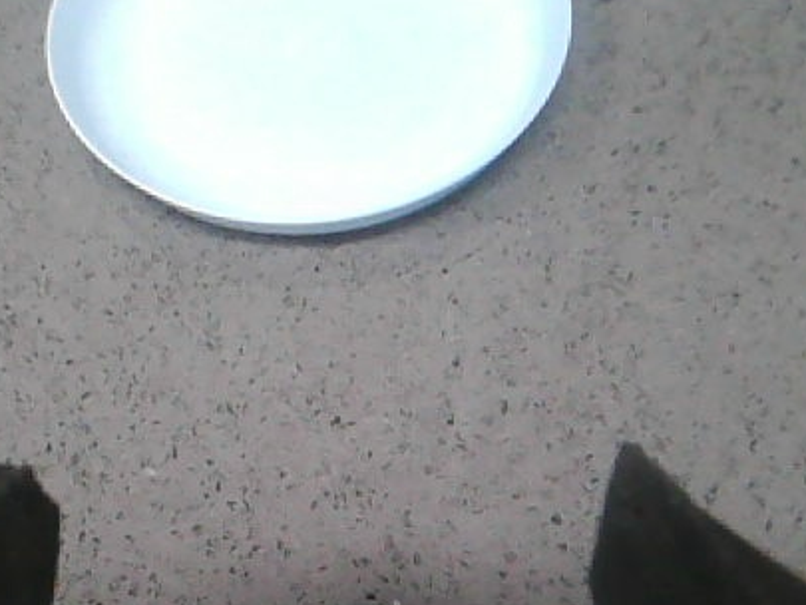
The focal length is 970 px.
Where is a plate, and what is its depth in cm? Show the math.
Position in the image: (287, 56)
Endpoints: (48, 57), (564, 57)
Apparent span = 564 − 48 = 516 px
True span ≈ 17.8 cm
Depth = focal length × true span / apparent span = 970 × 17.8 / 516 = 33.5 cm
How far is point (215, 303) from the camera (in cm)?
31.1
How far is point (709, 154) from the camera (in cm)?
32.5
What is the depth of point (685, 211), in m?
0.315
